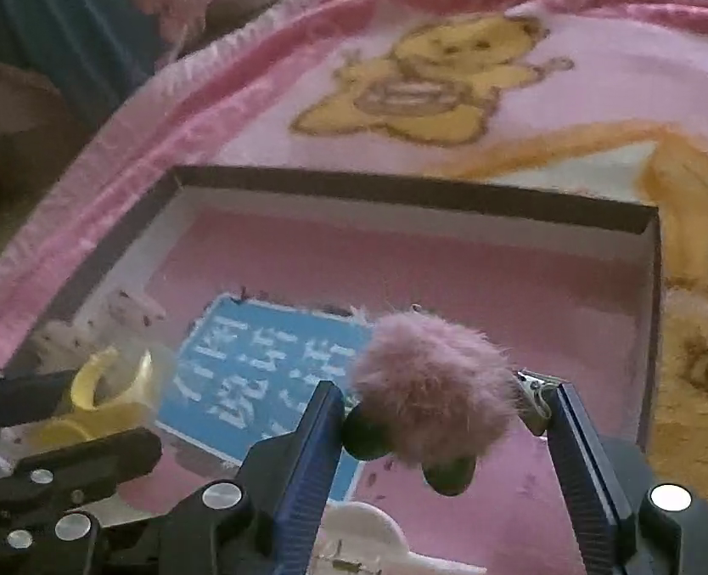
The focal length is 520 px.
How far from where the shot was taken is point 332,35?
1.643ft

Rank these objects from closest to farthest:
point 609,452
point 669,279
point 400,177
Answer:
1. point 609,452
2. point 669,279
3. point 400,177

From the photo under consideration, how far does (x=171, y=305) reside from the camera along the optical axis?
0.979 feet

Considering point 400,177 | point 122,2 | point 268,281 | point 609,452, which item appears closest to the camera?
point 609,452

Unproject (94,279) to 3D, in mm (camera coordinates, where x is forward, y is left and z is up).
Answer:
(298, 164, 3)

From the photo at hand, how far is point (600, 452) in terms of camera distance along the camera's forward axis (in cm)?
8.2

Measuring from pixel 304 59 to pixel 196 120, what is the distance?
0.402ft

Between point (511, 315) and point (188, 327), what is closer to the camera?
point (511, 315)

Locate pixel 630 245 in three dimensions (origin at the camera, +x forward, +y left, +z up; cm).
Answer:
(21.1, -12.4, 1.9)

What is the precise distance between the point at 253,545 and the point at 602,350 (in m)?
0.177

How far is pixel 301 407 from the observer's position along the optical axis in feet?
0.730

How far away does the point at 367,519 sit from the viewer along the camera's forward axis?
0.484 ft

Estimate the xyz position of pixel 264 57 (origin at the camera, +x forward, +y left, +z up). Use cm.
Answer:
(49.7, 9.9, 23.4)

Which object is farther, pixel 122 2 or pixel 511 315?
pixel 122 2

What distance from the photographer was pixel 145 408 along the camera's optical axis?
21.6 centimetres

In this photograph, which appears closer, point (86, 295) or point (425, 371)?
point (425, 371)

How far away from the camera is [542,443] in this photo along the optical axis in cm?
18.3

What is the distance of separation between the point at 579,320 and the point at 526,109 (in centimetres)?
18.1

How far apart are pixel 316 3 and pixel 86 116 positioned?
0.938 feet

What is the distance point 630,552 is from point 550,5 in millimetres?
497

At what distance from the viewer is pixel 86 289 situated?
0.294m

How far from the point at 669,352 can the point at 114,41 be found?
516mm

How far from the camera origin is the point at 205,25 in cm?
55.8
